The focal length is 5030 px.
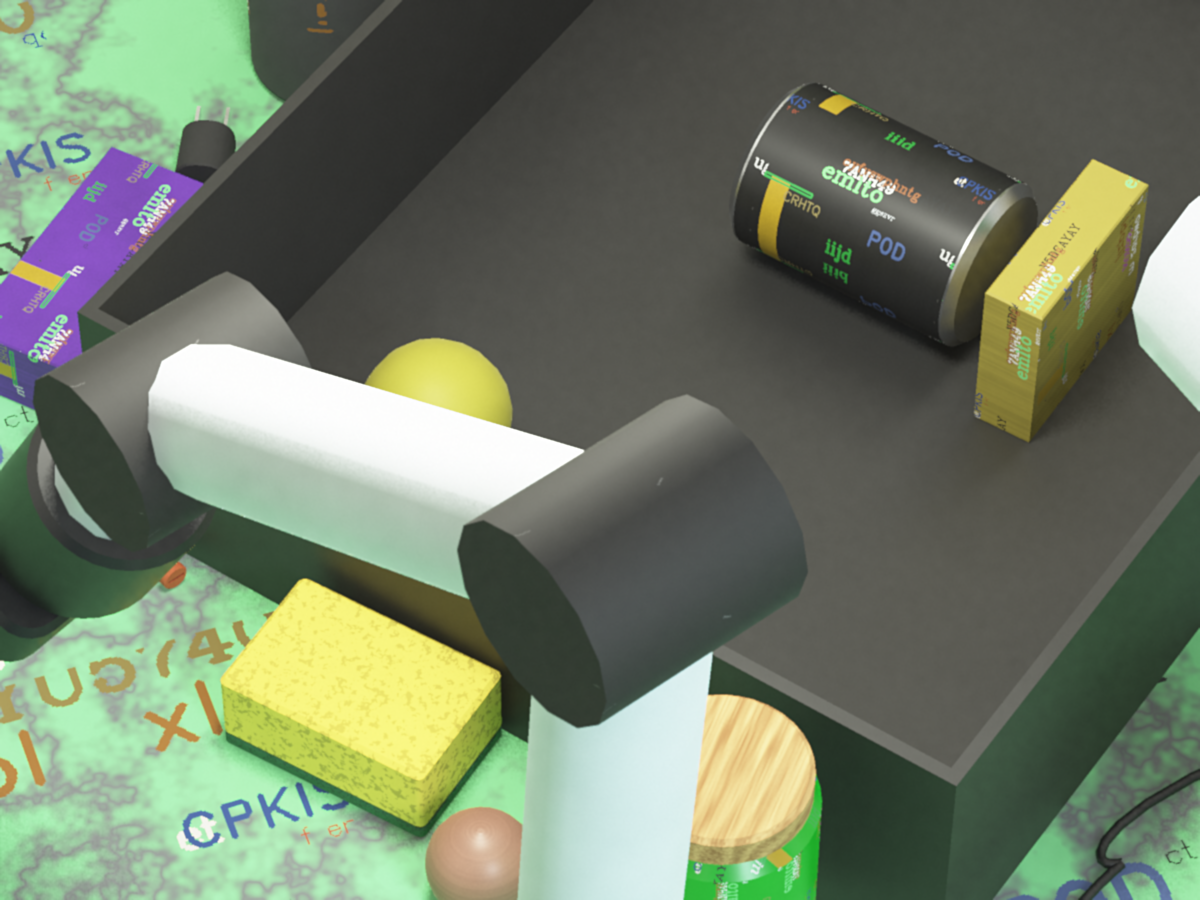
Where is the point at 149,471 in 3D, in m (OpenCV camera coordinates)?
(-0.140, 0.007, 1.565)

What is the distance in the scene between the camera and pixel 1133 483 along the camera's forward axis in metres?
2.047

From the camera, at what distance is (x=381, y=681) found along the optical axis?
1.935 meters

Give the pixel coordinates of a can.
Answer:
(879, 211)

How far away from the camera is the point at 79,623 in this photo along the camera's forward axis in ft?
6.573

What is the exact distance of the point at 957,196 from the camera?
6.717 feet

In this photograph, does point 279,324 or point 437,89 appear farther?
point 437,89

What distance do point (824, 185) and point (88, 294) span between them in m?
0.305

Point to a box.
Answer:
[1060, 300]

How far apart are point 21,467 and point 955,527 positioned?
0.497 meters

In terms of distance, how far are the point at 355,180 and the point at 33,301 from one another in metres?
0.144

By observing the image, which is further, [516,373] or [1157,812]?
[516,373]

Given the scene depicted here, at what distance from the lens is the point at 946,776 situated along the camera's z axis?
181.0cm

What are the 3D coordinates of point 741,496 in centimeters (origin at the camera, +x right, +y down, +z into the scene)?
(3.7, 1.2, 133.1)

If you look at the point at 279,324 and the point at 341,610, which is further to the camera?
the point at 341,610

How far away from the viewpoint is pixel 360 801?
1.942 meters

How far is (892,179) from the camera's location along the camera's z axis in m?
2.055

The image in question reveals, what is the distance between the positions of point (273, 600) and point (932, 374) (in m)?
0.293

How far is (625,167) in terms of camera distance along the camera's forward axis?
215.7cm
